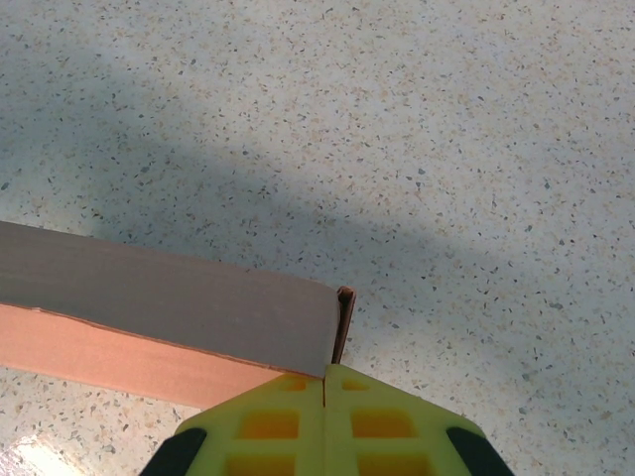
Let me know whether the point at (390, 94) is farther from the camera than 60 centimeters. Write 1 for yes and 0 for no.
0
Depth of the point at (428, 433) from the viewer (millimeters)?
61 millimeters
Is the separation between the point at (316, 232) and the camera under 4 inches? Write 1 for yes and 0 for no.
0
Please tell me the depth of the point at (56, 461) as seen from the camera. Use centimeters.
19.3 centimeters
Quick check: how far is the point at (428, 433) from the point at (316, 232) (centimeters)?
17.3 centimeters
